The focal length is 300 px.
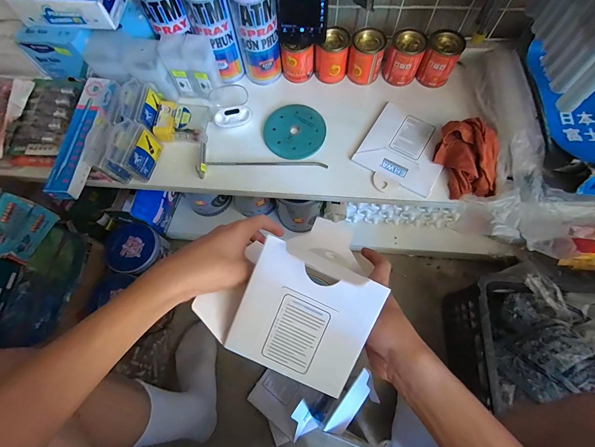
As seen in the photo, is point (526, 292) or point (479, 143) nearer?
point (479, 143)

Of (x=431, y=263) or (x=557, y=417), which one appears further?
(x=431, y=263)

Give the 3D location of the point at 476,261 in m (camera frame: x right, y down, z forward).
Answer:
(0.456, 0.097, 0.757)

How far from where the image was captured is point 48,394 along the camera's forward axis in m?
0.22

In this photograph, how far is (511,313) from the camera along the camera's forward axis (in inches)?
24.10

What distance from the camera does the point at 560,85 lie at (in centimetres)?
36.5

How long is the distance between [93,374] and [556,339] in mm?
673

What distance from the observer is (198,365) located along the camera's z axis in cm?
66.9

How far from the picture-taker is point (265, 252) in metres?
0.30

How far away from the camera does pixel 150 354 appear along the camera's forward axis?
653 mm

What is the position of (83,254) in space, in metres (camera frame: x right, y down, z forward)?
(-0.431, 0.062, 0.601)

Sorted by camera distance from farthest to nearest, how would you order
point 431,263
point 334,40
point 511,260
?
point 431,263, point 511,260, point 334,40

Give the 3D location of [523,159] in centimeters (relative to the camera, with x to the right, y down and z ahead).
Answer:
(31.9, -9.1, 42.0)

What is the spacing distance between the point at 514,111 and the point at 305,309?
0.42 m

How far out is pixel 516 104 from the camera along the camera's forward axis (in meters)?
0.44

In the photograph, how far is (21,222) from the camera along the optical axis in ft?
1.51

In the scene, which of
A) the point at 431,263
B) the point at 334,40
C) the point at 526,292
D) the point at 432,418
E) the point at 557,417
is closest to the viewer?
the point at 432,418

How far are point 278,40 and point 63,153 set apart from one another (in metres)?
0.37

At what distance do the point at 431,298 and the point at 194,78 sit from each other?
71.6cm

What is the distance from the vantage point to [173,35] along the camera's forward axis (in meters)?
0.45

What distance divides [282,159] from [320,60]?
0.595ft

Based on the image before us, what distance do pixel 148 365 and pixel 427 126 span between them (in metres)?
0.72
